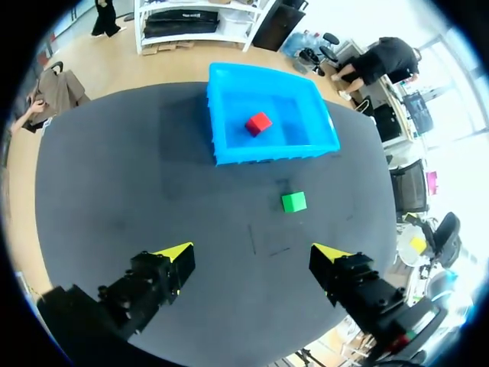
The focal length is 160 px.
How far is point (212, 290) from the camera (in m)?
0.211
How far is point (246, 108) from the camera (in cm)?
28.0
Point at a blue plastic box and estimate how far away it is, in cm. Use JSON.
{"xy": [241, 91], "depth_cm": 27.6}
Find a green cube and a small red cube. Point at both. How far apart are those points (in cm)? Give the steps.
Green cube: at (294, 202), depth: about 25.7 cm
Small red cube: at (258, 122), depth: about 25.1 cm
Offset across the image: about 14.4 cm
Depth offset = 25.7 - 25.1 = 0.6 cm
Straight-line distance = sqrt(offset across the image^2 + depth offset^2) = sqrt(14.4^2 + 0.6^2) = 14.4 cm
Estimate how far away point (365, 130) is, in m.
0.474
